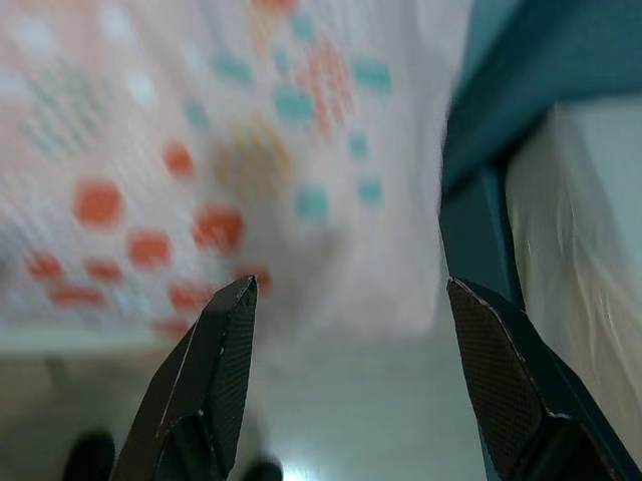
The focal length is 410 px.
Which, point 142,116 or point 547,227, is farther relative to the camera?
point 547,227

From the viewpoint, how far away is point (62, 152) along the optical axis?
0.258 meters

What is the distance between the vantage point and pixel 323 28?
1.037 ft

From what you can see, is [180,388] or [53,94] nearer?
[180,388]

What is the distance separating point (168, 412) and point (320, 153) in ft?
0.872

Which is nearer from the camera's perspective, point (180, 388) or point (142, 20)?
point (180, 388)

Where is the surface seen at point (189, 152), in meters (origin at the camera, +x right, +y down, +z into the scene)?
(-0.089, -0.057, 0.282)

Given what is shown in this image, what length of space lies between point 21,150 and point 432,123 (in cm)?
31.5

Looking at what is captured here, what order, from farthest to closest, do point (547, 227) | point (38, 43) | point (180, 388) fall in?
point (547, 227)
point (38, 43)
point (180, 388)

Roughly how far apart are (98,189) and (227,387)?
0.232 metres

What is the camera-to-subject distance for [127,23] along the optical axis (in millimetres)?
271

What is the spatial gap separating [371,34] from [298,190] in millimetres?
145

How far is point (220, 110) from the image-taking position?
0.289 m

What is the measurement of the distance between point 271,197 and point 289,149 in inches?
1.52

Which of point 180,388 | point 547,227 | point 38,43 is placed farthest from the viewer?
point 547,227

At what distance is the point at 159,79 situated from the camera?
277 mm

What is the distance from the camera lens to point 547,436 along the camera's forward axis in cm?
6.9

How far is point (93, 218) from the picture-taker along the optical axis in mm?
271

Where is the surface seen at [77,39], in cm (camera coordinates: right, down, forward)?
(-15.3, -12.5, 26.2)

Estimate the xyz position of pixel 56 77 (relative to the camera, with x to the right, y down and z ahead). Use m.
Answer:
(-0.163, -0.099, 0.257)

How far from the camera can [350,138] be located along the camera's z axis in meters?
0.327

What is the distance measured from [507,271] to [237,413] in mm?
686

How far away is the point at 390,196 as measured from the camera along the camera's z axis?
1.139 ft
